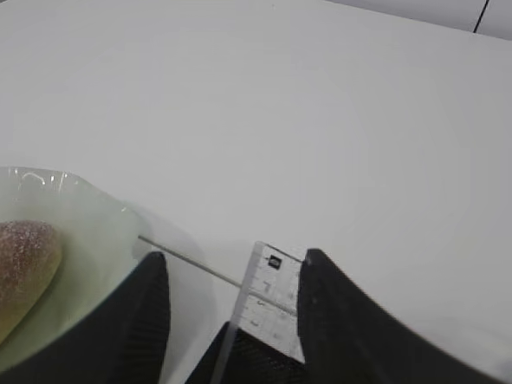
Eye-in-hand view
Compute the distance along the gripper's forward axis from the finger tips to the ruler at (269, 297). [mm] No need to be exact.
To be level with the ruler at (269, 297), the gripper must still advance 36 millimeters.
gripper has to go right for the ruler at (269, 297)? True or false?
True
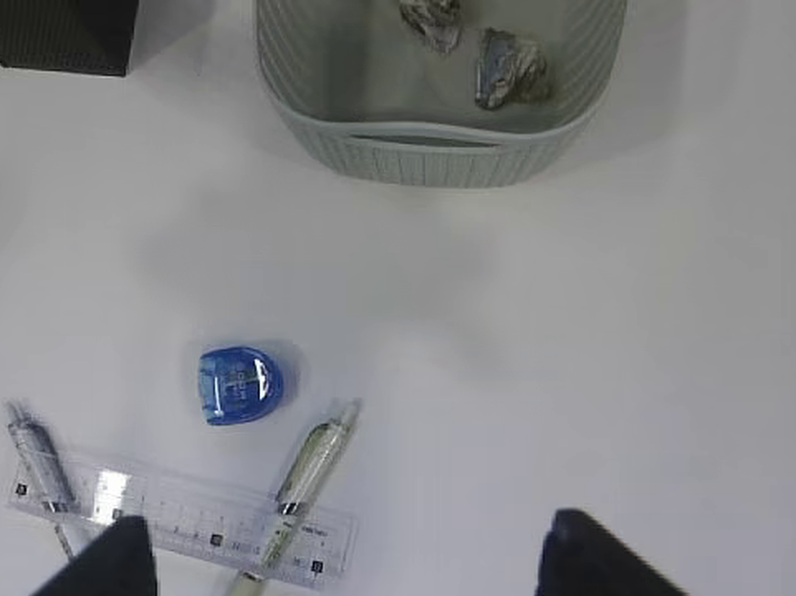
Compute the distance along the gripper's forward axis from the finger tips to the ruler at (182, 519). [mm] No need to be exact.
To be level with the ruler at (182, 519), the gripper must still advance 233 millimeters.
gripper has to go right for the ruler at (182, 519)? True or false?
False
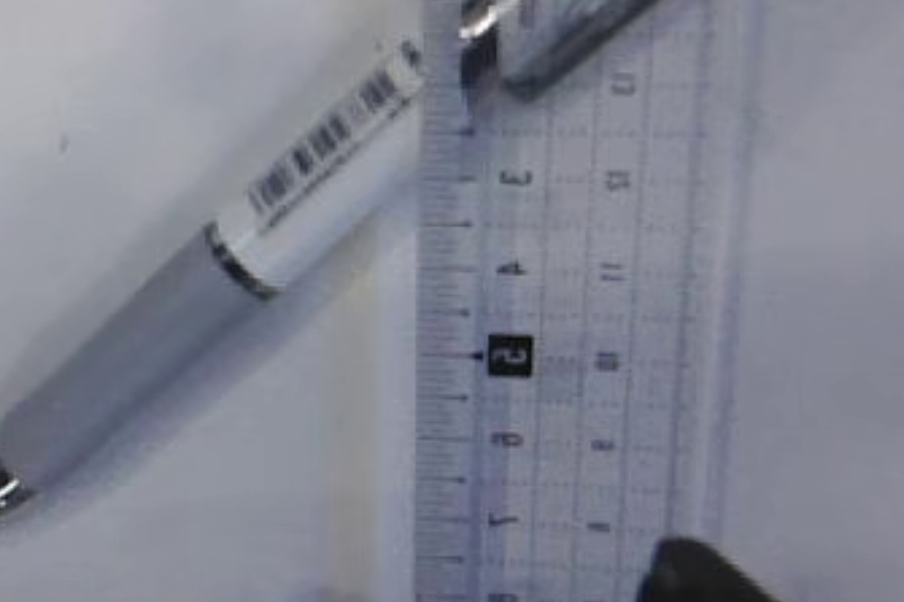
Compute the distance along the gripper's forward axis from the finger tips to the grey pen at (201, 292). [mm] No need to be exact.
To be level with the grey pen at (201, 292), the gripper must still advance 40 millimeters.
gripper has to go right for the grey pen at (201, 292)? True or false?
False
